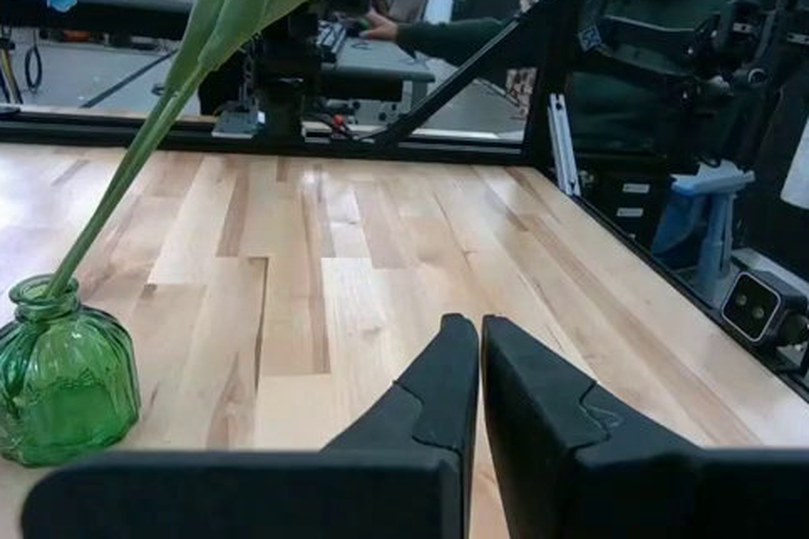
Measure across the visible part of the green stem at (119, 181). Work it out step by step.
Actual size ≈ 12.0 cm
Edge pixels: (46, 293), (189, 77)
Size in the image = sqrt((189 - 46)^2 + (293 - 77)^2) = 259 px
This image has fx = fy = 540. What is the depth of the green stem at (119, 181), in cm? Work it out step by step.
Depth = focal length * actual size / size in the image = 540 * 12.0 / 259 = 25.0 cm
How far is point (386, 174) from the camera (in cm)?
64.7
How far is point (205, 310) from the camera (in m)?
0.372
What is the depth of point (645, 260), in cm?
53.4
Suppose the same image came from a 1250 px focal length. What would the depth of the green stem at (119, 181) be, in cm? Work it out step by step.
Depth = focal length * actual size / size in the image = 1250 * 12.0 / 259 = 57.9 cm
